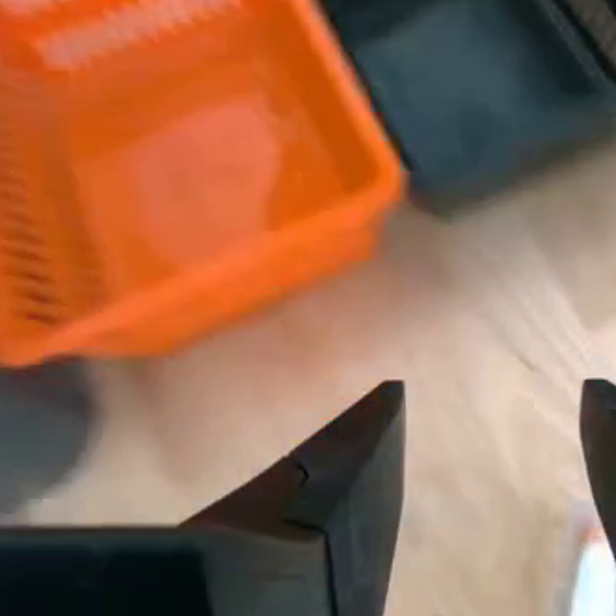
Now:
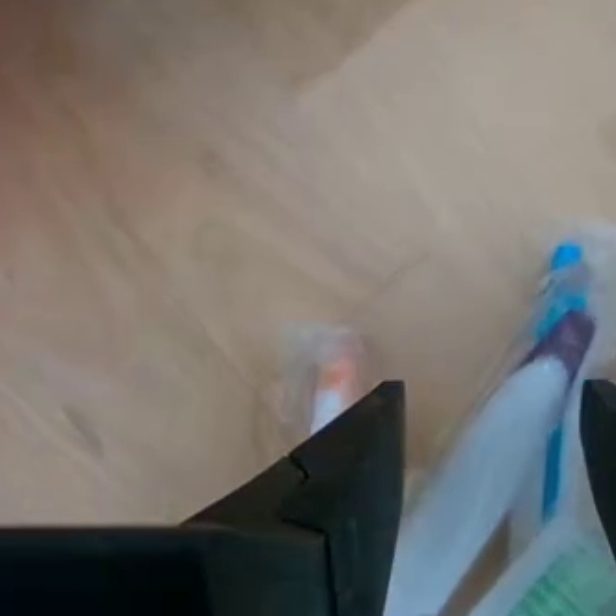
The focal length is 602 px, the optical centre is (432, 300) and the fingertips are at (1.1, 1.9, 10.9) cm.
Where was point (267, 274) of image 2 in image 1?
[557, 448]
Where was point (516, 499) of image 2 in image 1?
out of view
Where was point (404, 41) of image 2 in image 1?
out of view
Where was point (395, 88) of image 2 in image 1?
out of view
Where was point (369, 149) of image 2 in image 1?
out of view
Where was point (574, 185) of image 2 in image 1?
out of view
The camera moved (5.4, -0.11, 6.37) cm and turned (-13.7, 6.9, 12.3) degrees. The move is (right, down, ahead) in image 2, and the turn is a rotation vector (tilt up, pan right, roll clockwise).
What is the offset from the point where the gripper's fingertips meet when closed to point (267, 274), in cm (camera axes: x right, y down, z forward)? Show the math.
In image 1: (557, 448)
Lens distortion: small
With the camera's turn undone = (557, 448) rotated by (13.7, -6.9, -12.3) degrees = (493, 280)
Shift in x = 493 - 267 = 226 px
Pixels from centre = 493 - 432 = 61 px
Depth = (focal length * move right - pixels from centre * move ahead) / shift = (602 * 5.4 - 61 * 6.37) / 226 = (3250.8 - 388.57) / 226 = 2862.23 / 226 = 12.7 cm
Right of the camera = (x - centre x) * depth / focal length = (267 - 432) * 12.7 / 602 = -3.5 cm
Down from the camera = (y - centre y) * depth / focal length = (274 - 300) * 12.7 / 602 = -0.5 cm
From the fingertips = (right, down, depth) - fingertips = (-3.5, -0.5, 12.7) - (1.1, 1.9, 10.9) = (-4.6, -2.4, 1.8) cm
Between the fingers? no
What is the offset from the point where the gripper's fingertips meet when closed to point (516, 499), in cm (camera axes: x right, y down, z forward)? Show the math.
In image 1: out of view, so can't triangulate
Estimated depth ≈ 11.1 cm
Right of the camera = (x - centre x) * depth / focal length = (516 - 432) * 11.1 / 602 = 1.5 cm
Down from the camera = (y - centre y) * depth / focal length = (499 - 300) * 11.1 / 602 = 3.7 cm
From the fingertips = (right, down, depth) - fingertips = (1.5, 3.7, 11.1) - (1.1, 1.9, 10.9) = (0.4, 1.8, 0.2) cm
Between the fingers? maybe
